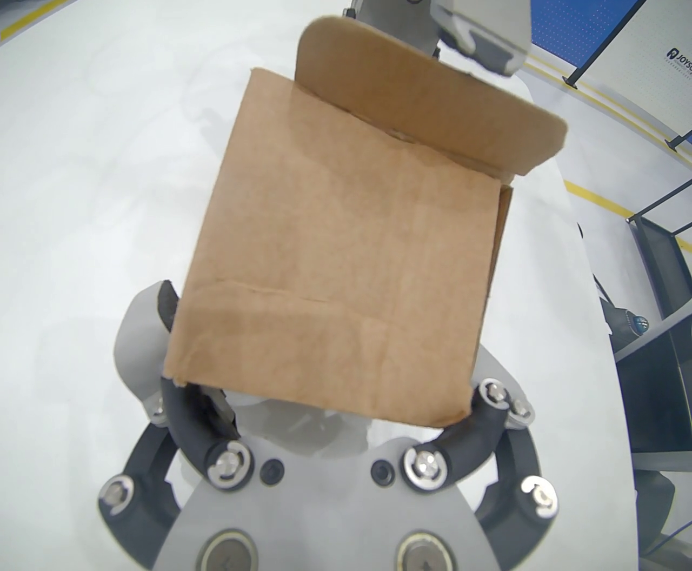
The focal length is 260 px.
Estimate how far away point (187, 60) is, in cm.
21.2
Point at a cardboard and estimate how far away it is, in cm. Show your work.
Position in the image: (337, 284)
Opposite edges: (216, 183), (490, 279)
Size in pixels = sqrt((490 - 216)^2 + (279 - 183)^2) = 290 px
Real size ≈ 8.9 cm
Depth = focal length * real size / size in pixels = 260 * 8.9 / 290 = 8.0 cm
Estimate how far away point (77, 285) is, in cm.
12.3
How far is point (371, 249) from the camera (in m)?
0.077
